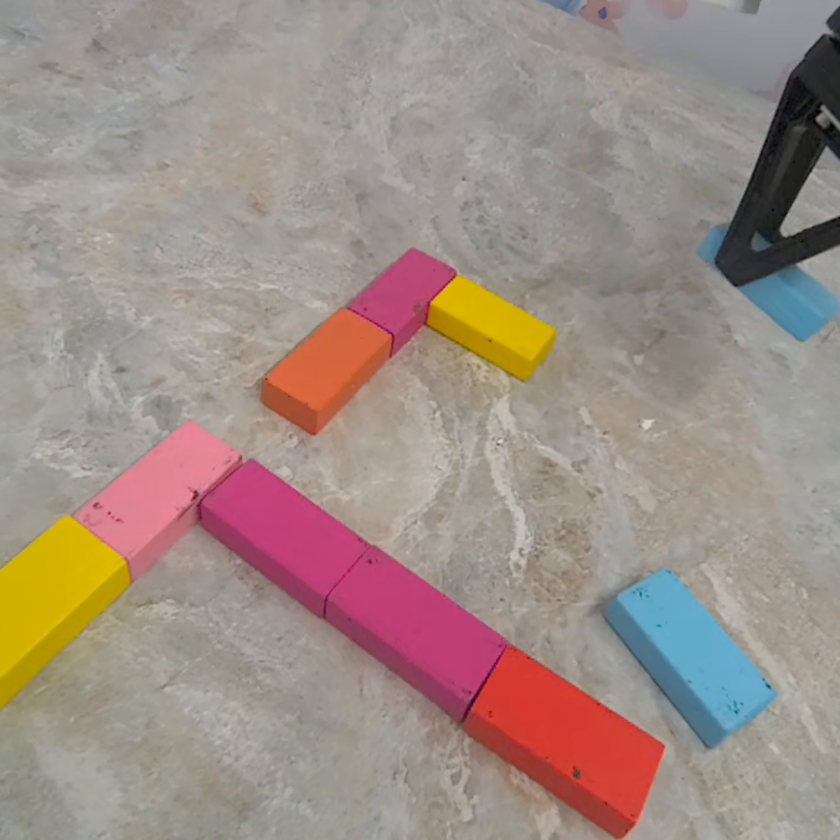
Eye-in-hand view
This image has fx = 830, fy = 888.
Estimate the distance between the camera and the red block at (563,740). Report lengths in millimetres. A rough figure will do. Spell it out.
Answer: Two hundred seventy-two millimetres.
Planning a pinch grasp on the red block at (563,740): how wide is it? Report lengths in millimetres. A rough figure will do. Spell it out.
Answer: Thirty-two millimetres.
